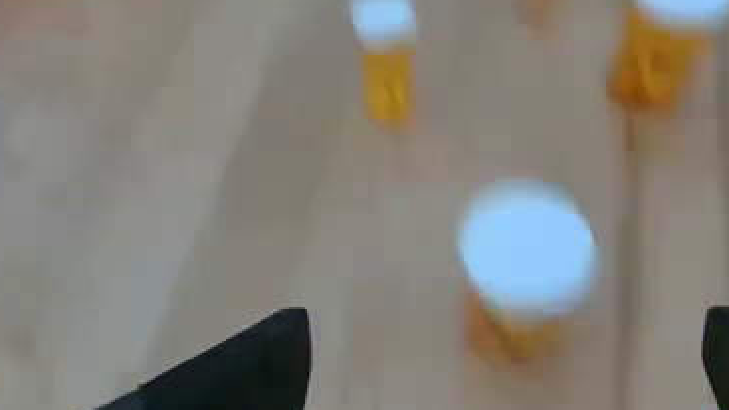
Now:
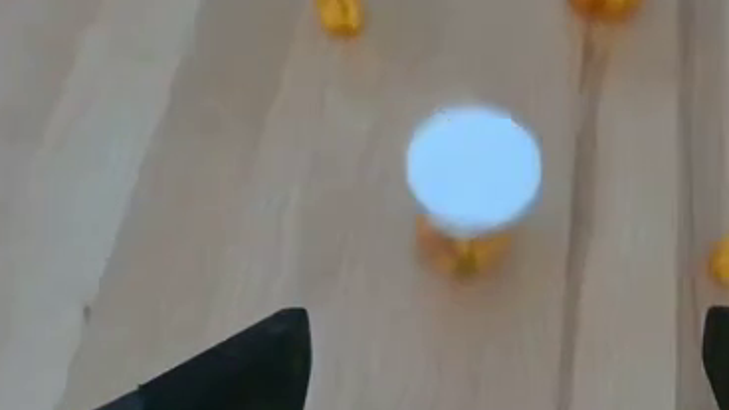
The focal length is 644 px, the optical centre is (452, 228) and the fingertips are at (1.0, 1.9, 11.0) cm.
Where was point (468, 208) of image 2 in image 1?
[518, 283]
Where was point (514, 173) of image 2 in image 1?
[566, 249]
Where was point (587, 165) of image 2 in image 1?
[634, 250]
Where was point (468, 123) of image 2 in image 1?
[522, 200]
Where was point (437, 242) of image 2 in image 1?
[484, 326]
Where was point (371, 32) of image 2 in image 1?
[418, 122]
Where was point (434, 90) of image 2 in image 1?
[480, 177]
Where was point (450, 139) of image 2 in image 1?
[504, 219]
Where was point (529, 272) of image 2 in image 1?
[579, 365]
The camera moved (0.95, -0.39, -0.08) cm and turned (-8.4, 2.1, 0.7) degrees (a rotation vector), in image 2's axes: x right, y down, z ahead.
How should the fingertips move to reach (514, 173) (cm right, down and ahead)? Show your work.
Match in image 1: (566, 249)
Lens distortion: small
With the camera's turn undone = (566, 249) rotated by (8.4, -2.1, -0.7) degrees = (542, 153)
Parallax in x = 542 - 514 = 28 px
Pixels from centre = 542 - 452 = 90 px
Depth = (focal length * move right - pixels from centre * move ahead) / parallax = (644 * 0.95 - 90 * (-0.08)) / 28 = (611.8 - (-7.2)) / 28 = 619 / 28 = 22.1 cm
Right of the camera = (x - centre x) * depth / focal length = (514 - 452) * 22.1 / 644 = 2.1 cm
Down from the camera = (y - centre y) * depth / focal length = (173 - 228) * 22.1 / 644 = -1.9 cm
Offset = (right, down, depth) - fingertips = (2.1, -1.9, 22.1) - (1.0, 1.9, 11.0) = (1.1, -3.8, 11.1) cm
If I closed now, would that point be between the fingertips? no
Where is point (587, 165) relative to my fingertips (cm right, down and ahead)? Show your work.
Match in image 1: (634, 250)
Lens distortion: small
With the camera's turn undone = (634, 250) rotated by (8.4, -2.1, -0.7) degrees = (609, 153)
Parallax in x = 609 - 587 = 22 px
Pixels from centre = 609 - 452 = 157 px
Depth = (focal length * move right - pixels from centre * move ahead) / parallax = (644 * 0.95 - 157 * (-0.08)) / 22 = (611.8 - (-12.56)) / 22 = 624.36 / 22 = 28.4 cm
Right of the camera = (x - centre x) * depth / focal length = (587 - 452) * 28.4 / 644 = 6.0 cm
Down from the camera = (y - centre y) * depth / focal length = (165 - 228) * 28.4 / 644 = -2.8 cm
Offset = (right, down, depth) - fingertips = (6.0, -2.8, 28.4) - (1.0, 1.9, 11.0) = (5.0, -4.7, 17.4) cm
If I closed now, would that point be between the fingertips? no
